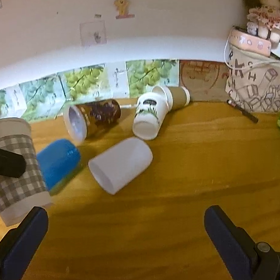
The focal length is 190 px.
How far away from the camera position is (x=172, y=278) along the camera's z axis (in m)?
0.18

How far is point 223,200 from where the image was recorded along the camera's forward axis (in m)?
0.27

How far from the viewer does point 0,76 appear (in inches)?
19.36

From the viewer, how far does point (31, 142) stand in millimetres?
154

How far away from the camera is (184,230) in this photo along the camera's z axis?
235mm

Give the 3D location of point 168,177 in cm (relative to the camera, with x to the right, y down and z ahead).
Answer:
(4.9, 6.3, 31.2)

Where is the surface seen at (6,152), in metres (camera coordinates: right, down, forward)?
(-0.093, 0.007, 0.108)

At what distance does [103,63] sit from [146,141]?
0.950 feet

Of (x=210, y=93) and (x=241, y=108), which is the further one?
(x=210, y=93)

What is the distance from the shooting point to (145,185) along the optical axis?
0.30m

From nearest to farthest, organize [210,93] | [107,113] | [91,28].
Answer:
[107,113], [91,28], [210,93]

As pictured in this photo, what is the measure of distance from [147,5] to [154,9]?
0.077ft

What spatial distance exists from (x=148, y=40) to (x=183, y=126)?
0.867 ft

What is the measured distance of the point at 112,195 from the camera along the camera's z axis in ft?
0.95

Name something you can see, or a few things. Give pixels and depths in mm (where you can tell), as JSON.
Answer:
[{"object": "doll", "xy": [269, 18]}, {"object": "brown cup", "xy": [177, 96], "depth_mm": 442}]

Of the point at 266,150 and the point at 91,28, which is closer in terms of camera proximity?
the point at 266,150

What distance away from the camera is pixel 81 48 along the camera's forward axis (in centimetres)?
48.0

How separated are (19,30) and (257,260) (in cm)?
66.7
